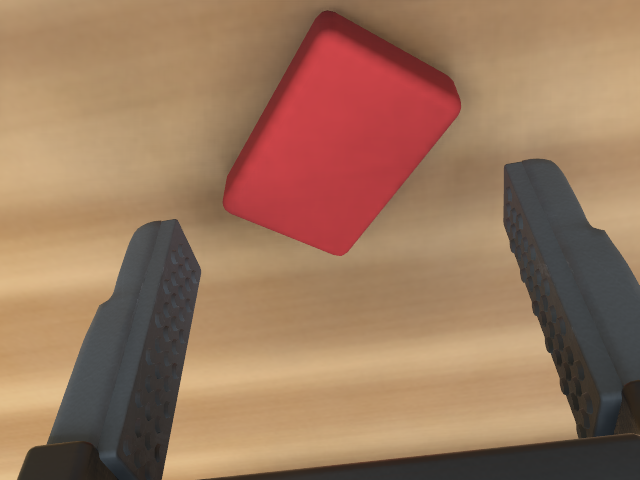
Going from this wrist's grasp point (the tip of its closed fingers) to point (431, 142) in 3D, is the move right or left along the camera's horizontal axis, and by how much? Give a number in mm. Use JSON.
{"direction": "right", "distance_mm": 19}

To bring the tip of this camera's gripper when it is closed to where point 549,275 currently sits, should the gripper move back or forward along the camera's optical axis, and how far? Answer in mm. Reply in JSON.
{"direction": "back", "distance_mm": 33}

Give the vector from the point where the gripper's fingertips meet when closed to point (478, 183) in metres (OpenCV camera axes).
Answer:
(0.035, -0.010, 0.020)

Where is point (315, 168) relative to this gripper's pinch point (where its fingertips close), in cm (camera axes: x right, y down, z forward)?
(-0.6, -1.1, -0.1)

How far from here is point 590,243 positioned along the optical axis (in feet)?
0.325

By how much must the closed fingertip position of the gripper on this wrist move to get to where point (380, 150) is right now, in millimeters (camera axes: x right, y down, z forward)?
(8, -15, -4)

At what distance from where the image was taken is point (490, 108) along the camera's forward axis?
0.136 metres

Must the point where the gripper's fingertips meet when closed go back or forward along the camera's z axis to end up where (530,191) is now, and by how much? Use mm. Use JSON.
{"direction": "back", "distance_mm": 18}

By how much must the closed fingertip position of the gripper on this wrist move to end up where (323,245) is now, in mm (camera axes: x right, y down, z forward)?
(-4, 6, 14)

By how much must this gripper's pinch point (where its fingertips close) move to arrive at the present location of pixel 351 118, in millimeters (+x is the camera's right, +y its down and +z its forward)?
(2, -20, -9)

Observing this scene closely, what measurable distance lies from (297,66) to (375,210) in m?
0.038

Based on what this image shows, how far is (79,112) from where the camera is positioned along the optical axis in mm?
135

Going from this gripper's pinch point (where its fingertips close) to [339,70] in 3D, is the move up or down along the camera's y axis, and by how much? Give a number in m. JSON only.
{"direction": "up", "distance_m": 0.028}

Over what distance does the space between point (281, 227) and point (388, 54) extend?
47 millimetres

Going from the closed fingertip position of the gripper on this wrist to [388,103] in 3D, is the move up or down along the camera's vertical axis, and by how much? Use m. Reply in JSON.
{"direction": "up", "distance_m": 0.023}

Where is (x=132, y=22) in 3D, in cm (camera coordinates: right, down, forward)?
(-3.8, -4.4, 12.1)

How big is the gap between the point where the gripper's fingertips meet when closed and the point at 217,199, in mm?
39

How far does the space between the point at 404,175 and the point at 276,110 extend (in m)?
0.032

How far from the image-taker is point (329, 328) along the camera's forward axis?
188 mm

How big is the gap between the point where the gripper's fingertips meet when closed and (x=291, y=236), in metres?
0.017
